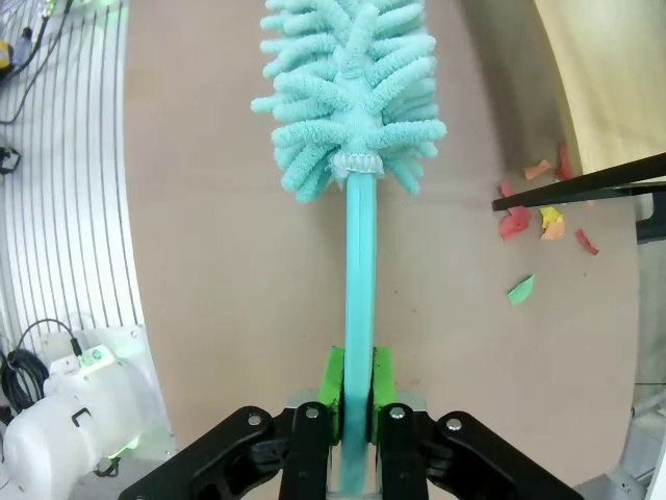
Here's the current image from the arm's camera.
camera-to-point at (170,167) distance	37.4 cm
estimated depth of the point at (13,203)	52.3 cm
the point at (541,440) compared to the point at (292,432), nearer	the point at (292,432)
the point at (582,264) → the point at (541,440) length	22.2 cm
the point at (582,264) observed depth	36.6 cm
